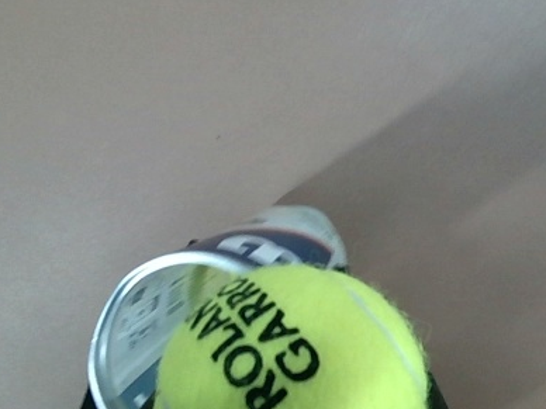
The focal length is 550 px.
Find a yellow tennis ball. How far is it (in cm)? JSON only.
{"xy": [291, 408], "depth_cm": 10.0}
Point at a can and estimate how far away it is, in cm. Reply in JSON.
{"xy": [154, 298], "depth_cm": 22.2}
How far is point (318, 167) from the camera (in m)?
0.374
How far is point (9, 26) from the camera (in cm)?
37.0
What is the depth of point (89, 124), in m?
0.378
